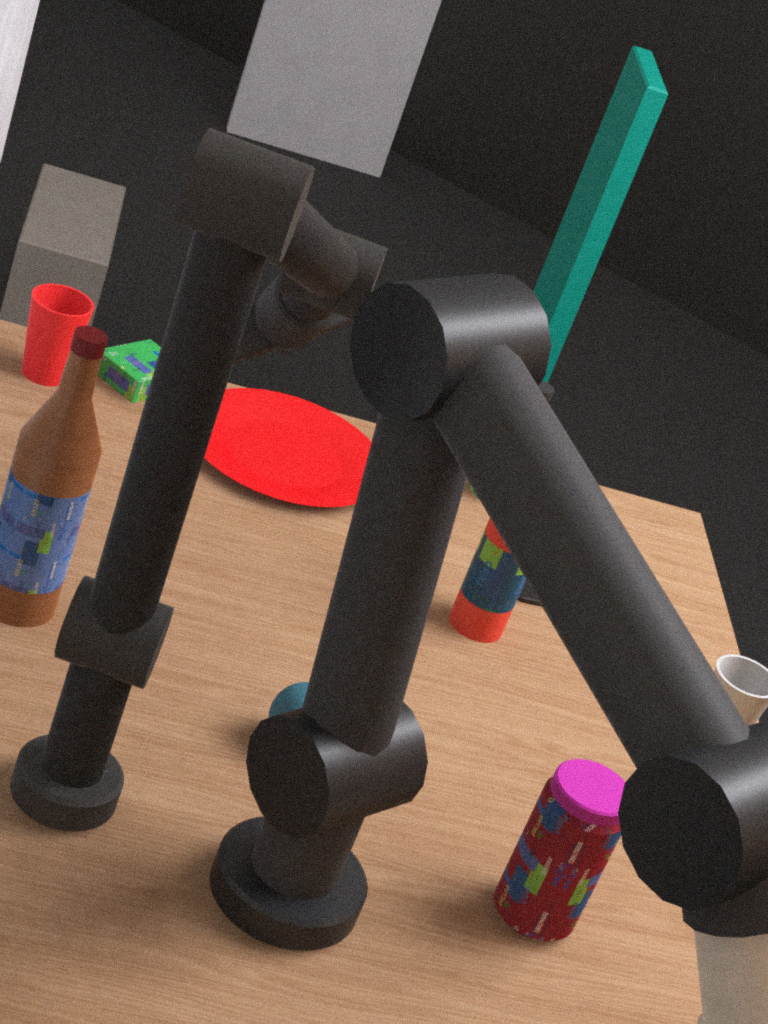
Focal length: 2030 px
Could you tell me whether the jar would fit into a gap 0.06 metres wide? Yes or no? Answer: No.
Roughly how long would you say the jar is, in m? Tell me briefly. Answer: Best guess, 0.17 metres.
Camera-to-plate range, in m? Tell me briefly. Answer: Around 2.35 metres.
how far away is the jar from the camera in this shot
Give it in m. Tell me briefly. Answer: About 1.72 metres.
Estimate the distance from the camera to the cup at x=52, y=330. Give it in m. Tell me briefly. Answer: 2.25 metres from the camera.
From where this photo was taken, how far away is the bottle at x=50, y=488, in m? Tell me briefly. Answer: Roughly 1.83 metres.
